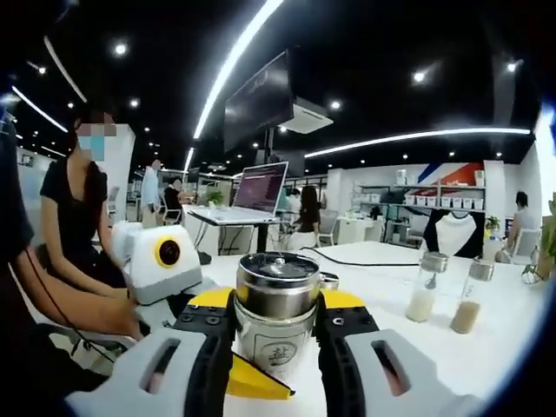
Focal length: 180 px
At what distance from the camera does the laptop at (253, 194) appear?
A. 863 millimeters B. 439 millimeters C. 223 millimeters D. 113 millimeters
A.

Where along the depth axis is the seasoning bottle at (276, 326), counting from the camera?
A. 165 millimeters B. 38 millimeters C. 79 millimeters
C.

I need to know: is pixel (162, 101) over 1200 millimeters from the camera?
A. No B. Yes
B.

Is pixel (428, 208) or pixel (280, 295) the nearer one?
A. pixel (280, 295) B. pixel (428, 208)
A.

What is the distance between the camera and pixel (360, 142)?
A. 3807 millimeters B. 2661 millimeters C. 5447 millimeters
A.

